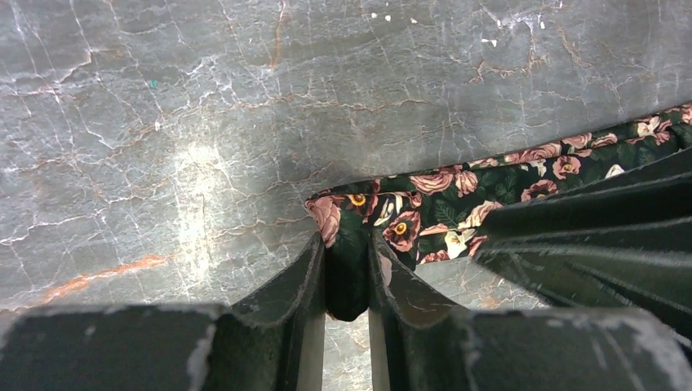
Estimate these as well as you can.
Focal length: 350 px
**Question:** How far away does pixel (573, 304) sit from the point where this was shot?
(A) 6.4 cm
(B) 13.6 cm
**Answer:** B

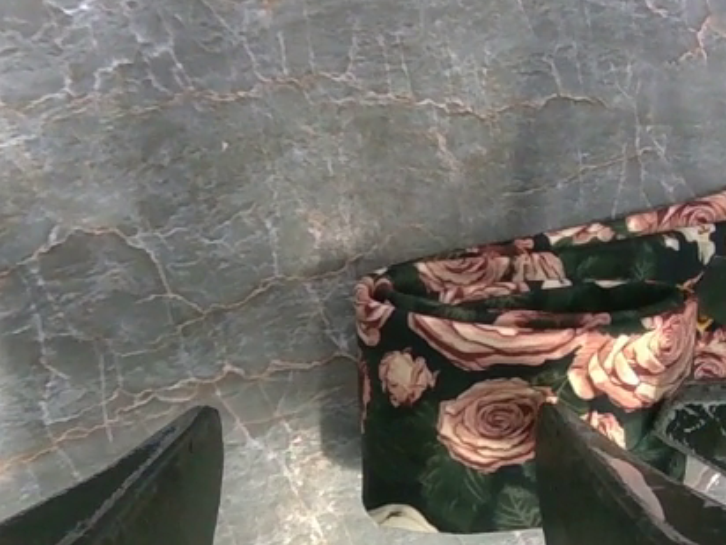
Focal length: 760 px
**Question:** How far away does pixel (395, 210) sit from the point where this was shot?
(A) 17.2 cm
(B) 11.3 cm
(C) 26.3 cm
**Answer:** A

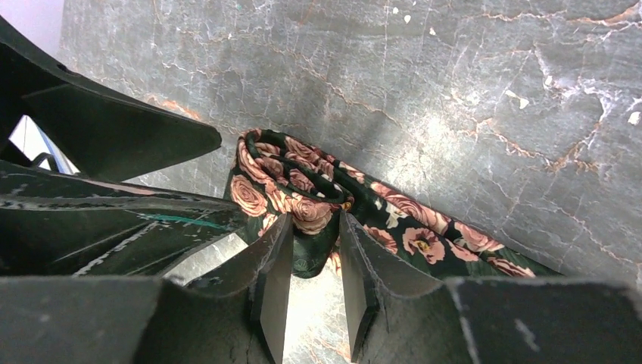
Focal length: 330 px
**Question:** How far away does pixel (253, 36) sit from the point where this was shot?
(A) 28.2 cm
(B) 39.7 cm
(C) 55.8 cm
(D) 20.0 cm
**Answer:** D

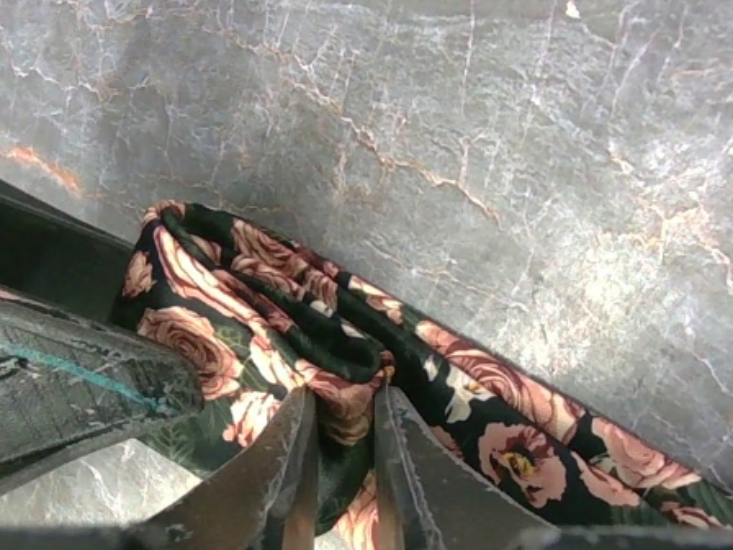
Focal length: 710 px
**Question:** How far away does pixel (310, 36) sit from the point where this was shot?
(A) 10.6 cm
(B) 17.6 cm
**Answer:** B

